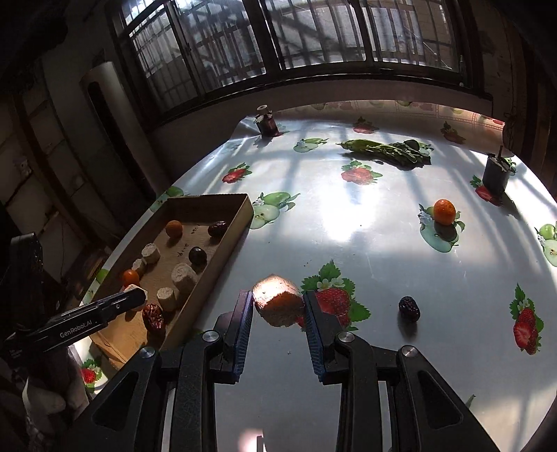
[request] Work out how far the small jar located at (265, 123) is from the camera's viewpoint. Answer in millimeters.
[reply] Maybe 577 mm.
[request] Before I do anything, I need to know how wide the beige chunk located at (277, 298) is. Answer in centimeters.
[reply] The beige chunk located at (277, 298): about 2.9 cm.
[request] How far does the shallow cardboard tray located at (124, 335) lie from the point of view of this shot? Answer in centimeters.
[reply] Looks like 22.8 cm.
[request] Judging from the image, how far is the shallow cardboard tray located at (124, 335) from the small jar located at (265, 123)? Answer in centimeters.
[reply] Just about 63.0 cm.
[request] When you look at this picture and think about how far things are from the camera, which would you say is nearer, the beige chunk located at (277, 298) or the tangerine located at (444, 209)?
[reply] The closer one is the beige chunk.
